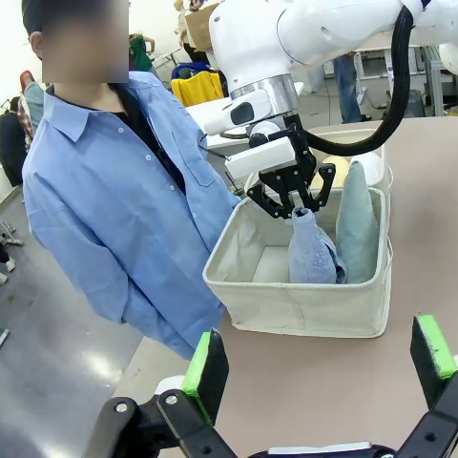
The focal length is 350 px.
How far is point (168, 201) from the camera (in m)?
0.683
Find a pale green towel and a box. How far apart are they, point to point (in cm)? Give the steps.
Pale green towel: at (359, 224), depth ≈ 53.4 cm
Box: at (301, 309), depth ≈ 51.8 cm
Offset in the image plane ≈ 15.8 cm
Depth offset = 53.4 − 51.8 = 1.6 cm
Straight-line distance = √(offset in the image plane² + depth offset²) = √(15.8² + 1.6²) = 15.9 cm
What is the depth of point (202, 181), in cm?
78.6
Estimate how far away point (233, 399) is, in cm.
51.5
